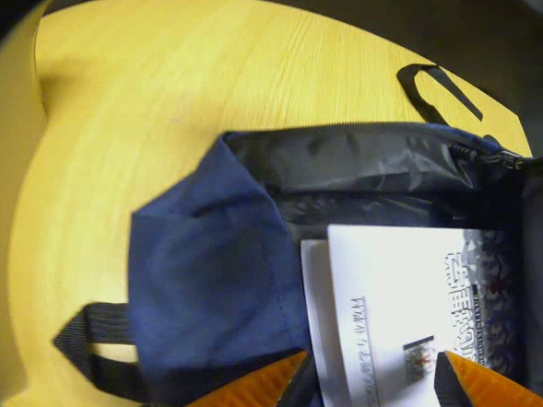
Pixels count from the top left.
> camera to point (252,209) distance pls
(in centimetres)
15.1 cm
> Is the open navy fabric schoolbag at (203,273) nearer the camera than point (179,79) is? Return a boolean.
True
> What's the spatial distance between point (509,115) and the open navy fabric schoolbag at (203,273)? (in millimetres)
531 mm
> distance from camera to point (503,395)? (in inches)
2.4 in
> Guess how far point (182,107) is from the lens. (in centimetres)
20.4 cm
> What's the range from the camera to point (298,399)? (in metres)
0.099 m
